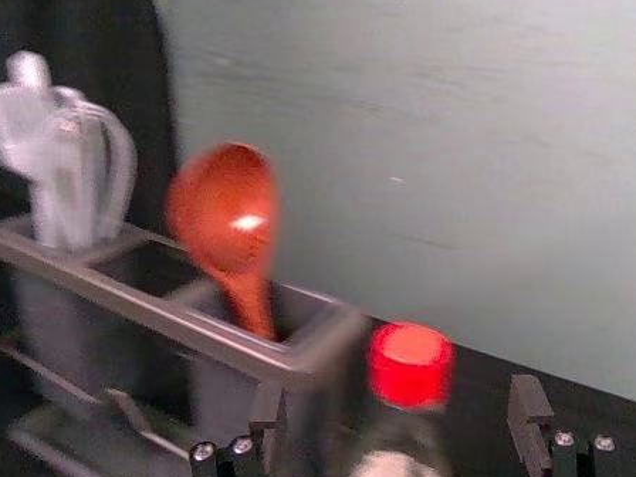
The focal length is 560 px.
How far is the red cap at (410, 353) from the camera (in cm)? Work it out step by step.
Actual size ~ 3.4 cm
Edges: (410, 324), (410, 406)
Size in pixels = 406 - 324 = 82 px
Distance = focal length * actual size / size in pixels = 560 * 3.4 / 82 = 23.2 cm
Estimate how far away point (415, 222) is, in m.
0.850
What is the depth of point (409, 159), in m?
0.822
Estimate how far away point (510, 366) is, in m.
0.496
